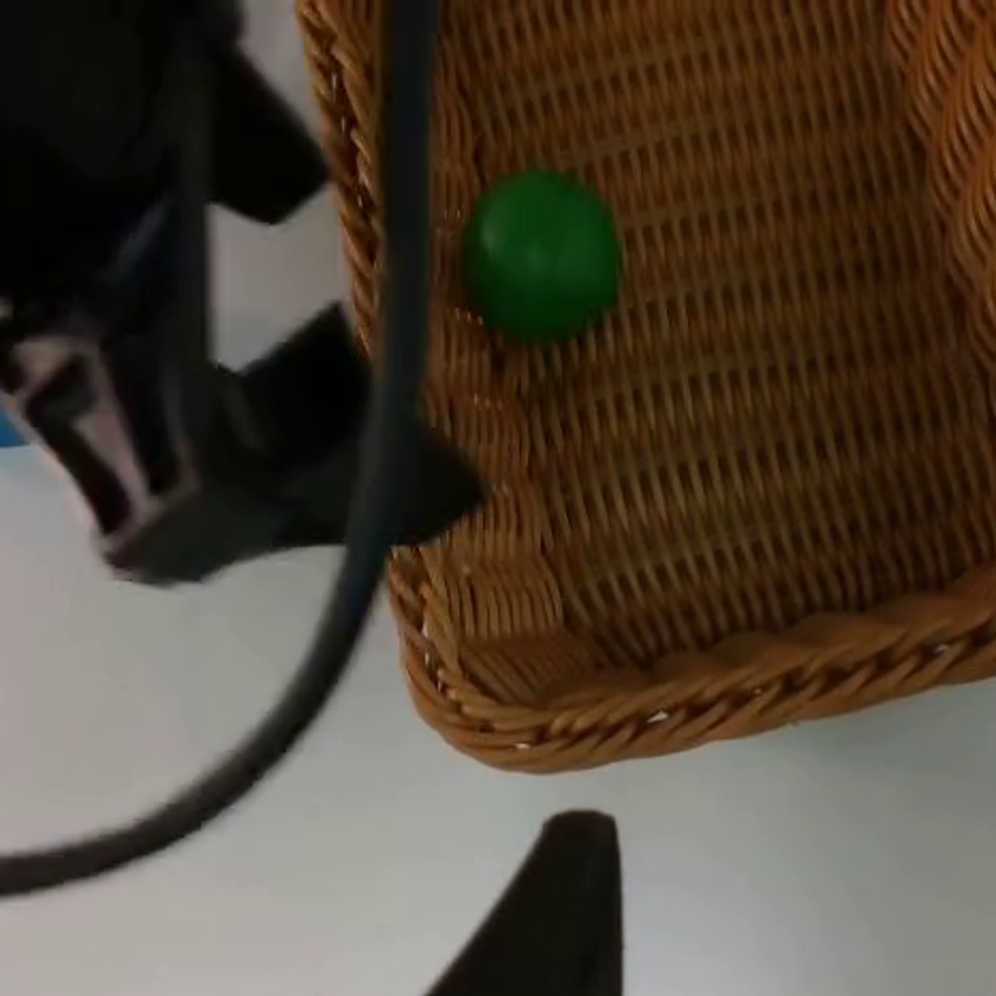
Query: Would someone who claims the basket seen at column 811, row 655 lies left of the image centre be mistaken?
Result: Yes.
Query: Which vertical line of a 3x3 composition grid lies closer to the basket seen at column 811, row 655: right or left?
Result: Right.
